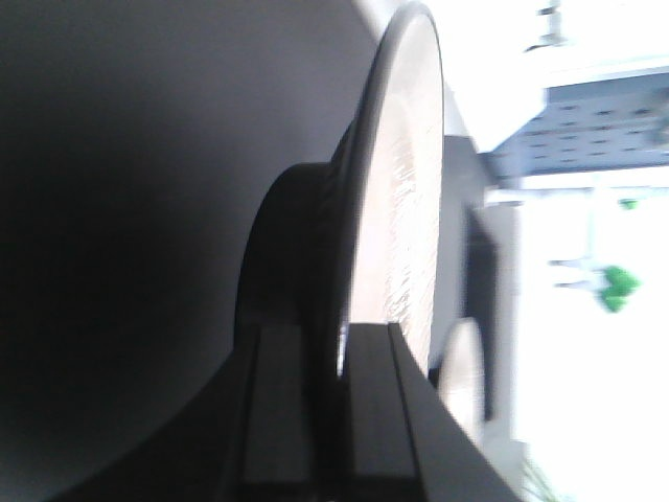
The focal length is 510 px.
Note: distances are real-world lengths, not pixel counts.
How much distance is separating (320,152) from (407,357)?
0.254 metres

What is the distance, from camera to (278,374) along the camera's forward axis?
0.284 ft

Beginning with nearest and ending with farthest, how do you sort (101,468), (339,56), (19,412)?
(19,412) < (101,468) < (339,56)

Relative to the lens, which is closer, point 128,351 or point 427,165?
point 128,351

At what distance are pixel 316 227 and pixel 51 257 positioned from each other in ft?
0.327

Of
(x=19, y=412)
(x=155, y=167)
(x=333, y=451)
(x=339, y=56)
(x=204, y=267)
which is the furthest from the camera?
(x=339, y=56)

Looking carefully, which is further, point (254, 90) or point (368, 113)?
point (254, 90)

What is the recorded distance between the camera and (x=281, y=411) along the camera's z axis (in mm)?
79

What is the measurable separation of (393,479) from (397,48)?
0.374 ft

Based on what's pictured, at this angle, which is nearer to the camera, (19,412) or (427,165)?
(19,412)

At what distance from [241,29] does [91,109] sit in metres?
0.103

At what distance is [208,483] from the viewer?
6.0cm

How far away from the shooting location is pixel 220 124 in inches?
9.77

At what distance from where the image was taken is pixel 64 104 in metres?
0.178

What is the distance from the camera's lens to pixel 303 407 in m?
0.080

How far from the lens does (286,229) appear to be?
0.442 feet

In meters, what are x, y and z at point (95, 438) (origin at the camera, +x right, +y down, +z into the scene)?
(-0.080, 0.075, 0.186)

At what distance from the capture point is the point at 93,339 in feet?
0.602

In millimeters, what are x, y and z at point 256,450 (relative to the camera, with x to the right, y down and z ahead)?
(-9, 30, 71)

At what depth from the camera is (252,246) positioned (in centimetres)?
13.3

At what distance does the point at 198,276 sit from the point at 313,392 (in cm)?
16.0

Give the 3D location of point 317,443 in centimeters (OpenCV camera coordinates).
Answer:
(-0.1, 3.2, 7.7)

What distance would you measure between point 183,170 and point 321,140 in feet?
0.405
